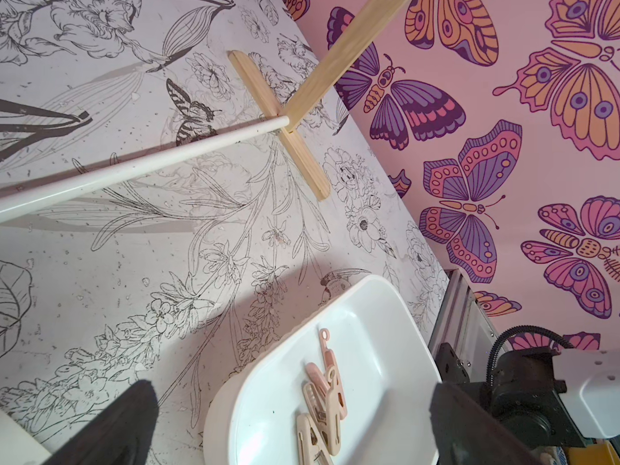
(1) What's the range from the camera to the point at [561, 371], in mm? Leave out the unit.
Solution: 316
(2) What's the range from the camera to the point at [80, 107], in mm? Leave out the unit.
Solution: 246
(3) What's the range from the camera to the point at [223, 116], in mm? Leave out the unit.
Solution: 359
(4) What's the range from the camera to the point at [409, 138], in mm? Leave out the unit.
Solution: 619
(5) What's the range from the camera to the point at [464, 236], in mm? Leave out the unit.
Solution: 629
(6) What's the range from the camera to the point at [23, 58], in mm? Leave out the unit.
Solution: 229
